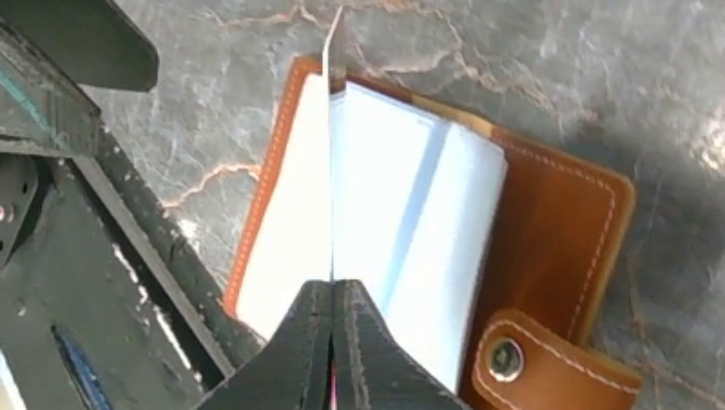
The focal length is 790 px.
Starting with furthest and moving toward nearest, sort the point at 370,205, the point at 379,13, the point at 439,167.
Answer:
the point at 379,13, the point at 370,205, the point at 439,167

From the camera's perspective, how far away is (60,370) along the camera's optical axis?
1.271 ft

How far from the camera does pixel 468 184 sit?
212 mm

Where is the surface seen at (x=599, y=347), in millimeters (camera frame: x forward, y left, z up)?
(212, -63, -38)

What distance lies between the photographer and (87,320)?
37.9 centimetres

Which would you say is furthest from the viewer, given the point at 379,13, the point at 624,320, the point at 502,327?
the point at 379,13

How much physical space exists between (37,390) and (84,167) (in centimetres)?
11.8

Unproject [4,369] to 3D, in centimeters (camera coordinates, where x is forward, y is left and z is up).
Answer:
(42.9, 20.0, -9.1)

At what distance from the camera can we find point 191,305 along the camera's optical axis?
1.111ft

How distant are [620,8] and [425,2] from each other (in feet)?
0.223

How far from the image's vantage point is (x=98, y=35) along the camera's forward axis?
0.730 feet

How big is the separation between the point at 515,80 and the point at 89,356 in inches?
9.92

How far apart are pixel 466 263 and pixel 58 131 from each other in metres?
0.106

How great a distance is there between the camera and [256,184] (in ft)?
1.010

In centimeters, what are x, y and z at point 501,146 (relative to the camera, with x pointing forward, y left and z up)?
(20.8, -3.6, 1.6)

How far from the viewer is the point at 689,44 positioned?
0.202 m

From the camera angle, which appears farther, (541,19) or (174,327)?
(174,327)

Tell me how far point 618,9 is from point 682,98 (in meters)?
0.031

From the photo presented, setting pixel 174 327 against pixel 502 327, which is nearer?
pixel 502 327

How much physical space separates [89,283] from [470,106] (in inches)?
8.90

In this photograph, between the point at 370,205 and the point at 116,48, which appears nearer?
the point at 116,48

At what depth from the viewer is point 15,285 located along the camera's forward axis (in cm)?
42.5

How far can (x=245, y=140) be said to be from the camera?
0.314m
